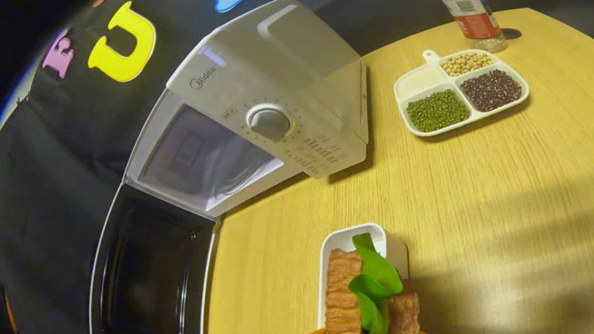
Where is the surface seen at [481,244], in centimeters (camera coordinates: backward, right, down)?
(-16.4, 15.1, 6.8)

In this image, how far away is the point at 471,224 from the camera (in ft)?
0.592

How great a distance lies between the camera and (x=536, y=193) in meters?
0.148

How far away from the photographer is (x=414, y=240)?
0.214 metres

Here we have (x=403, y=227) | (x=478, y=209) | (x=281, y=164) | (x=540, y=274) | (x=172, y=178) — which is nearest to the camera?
(x=540, y=274)

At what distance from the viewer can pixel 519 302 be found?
0.362 ft

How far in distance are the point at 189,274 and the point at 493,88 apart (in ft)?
2.060

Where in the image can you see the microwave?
(264, 118)

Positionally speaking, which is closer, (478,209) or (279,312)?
(478,209)

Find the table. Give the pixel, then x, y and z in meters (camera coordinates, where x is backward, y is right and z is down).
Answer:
(569, 207), at (-0.118, 0.215, 0.021)

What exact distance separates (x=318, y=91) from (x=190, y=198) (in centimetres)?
39.7

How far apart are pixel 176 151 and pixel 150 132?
8.0cm

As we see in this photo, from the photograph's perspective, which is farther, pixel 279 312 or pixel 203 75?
pixel 279 312

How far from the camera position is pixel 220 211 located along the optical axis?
1.788ft

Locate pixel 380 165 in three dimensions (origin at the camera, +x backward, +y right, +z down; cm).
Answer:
(-30.3, 10.1, -0.3)

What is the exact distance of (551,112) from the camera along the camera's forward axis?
169mm

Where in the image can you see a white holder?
(360, 243)

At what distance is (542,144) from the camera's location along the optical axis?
0.164 m

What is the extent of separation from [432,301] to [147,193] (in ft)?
1.753

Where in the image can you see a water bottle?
(464, 2)

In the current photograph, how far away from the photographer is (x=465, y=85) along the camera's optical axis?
26.1cm
